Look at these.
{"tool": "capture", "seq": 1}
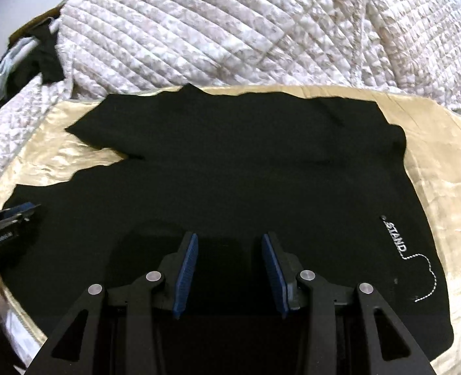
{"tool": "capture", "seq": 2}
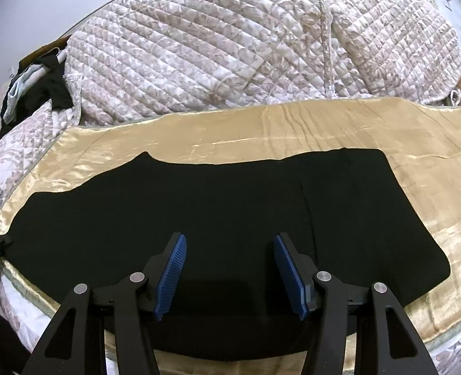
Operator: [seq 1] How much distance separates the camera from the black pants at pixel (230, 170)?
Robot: 17.9 cm
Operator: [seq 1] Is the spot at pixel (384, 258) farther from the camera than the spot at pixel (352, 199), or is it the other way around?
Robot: the spot at pixel (352, 199)
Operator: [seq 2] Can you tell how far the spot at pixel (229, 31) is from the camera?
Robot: 37.1 cm
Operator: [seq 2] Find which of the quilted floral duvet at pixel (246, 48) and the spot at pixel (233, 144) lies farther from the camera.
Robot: the quilted floral duvet at pixel (246, 48)
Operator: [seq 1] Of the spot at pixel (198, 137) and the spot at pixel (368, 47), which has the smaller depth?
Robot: the spot at pixel (198, 137)
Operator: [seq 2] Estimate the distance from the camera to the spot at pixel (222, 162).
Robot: 26.0 cm
